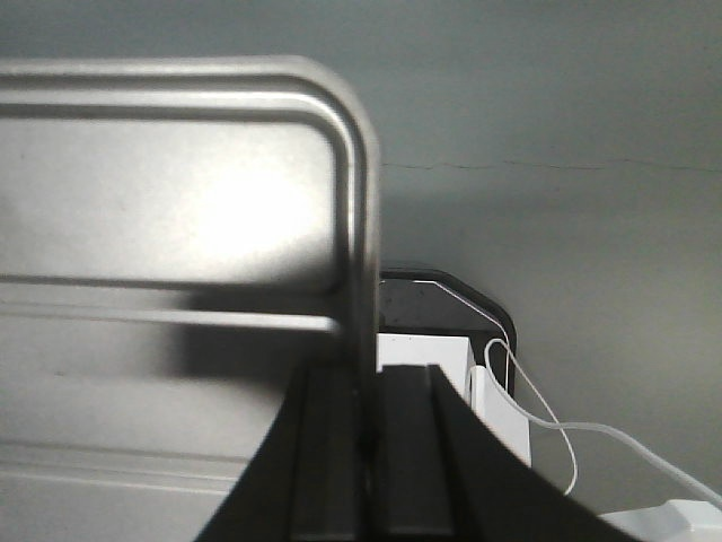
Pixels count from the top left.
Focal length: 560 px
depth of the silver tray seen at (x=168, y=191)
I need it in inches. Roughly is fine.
5 inches.

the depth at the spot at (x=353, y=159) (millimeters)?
123 millimeters.

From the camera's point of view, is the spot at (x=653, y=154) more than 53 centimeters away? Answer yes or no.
Yes.

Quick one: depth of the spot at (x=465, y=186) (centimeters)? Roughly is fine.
96 centimeters.

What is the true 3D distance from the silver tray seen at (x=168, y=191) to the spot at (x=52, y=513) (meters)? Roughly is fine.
0.11 meters.

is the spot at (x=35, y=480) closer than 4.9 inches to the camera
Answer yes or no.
No.

